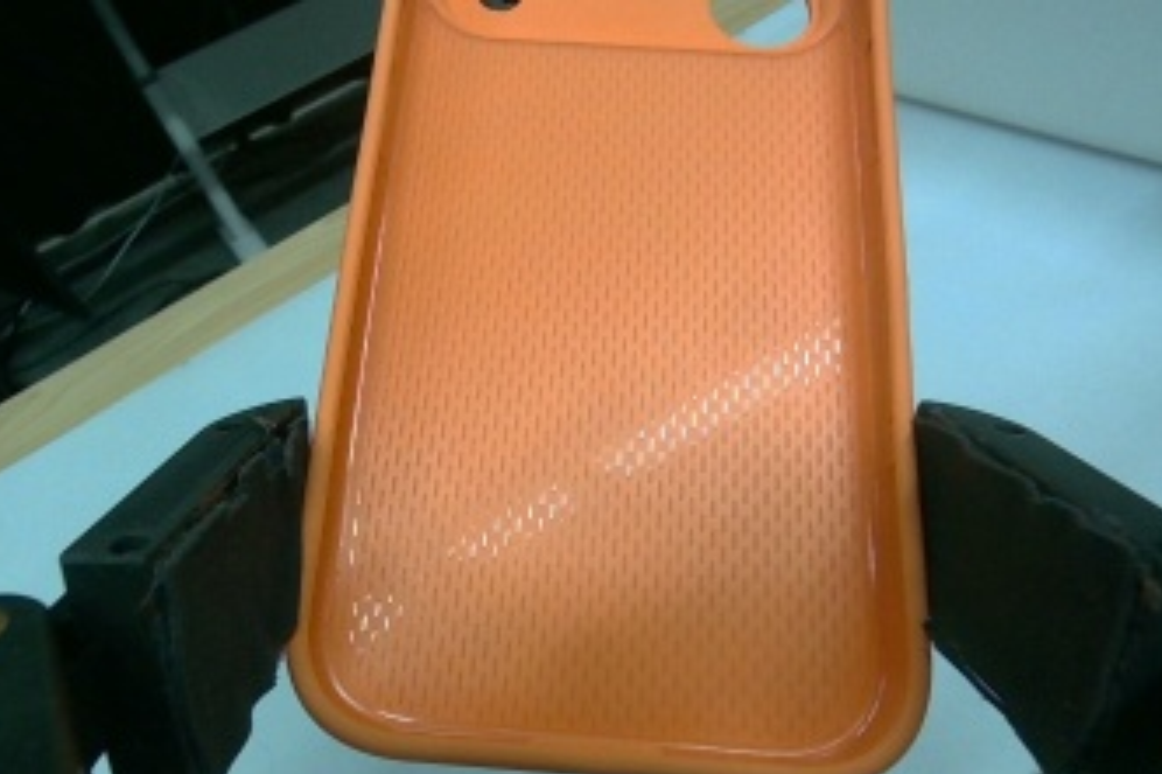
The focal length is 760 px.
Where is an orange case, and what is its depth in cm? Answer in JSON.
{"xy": [617, 383], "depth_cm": 9.8}
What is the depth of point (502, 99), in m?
0.11
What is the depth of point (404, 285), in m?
0.10
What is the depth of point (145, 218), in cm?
188.5
